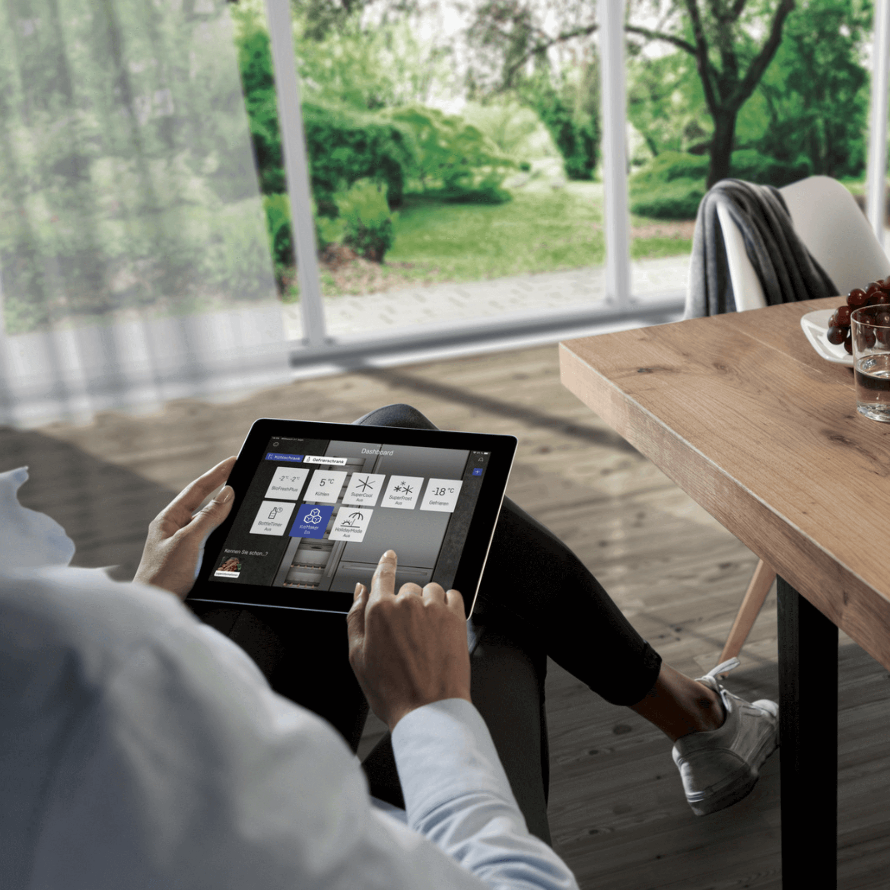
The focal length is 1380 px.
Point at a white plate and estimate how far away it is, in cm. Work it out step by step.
Pixel: (819, 340)
Endpoints: (807, 312), (847, 367)
Size in pixels = √((847 − 807)² + (367 − 312)²) = 68 px
Actual size ≈ 7.6 cm
Depth = focal length × actual size ÷ size in pixels = 1380 × 7.6 ÷ 68 = 154.2 cm
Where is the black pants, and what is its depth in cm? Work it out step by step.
Pixel: (502, 651)
Endpoints: (203, 619), (648, 644)
Size in pixels = √((648 − 203)² + (644 − 619)²) = 446 px
Actual size ≈ 45.6 cm
Depth = focal length × actual size ÷ size in pixels = 1380 × 45.6 ÷ 446 = 141.1 cm
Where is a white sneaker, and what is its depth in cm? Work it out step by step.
Pixel: (727, 749)
Endpoints: (699, 815), (740, 662)
Size in pixels = √((740 − 699)² + (815 − 662)²) = 158 px
Actual size ≈ 19.0 cm
Depth = focal length × actual size ÷ size in pixels = 1380 × 19.0 ÷ 158 = 165.9 cm
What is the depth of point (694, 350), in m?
1.610
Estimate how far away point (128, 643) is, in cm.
82.5
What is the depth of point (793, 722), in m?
1.404
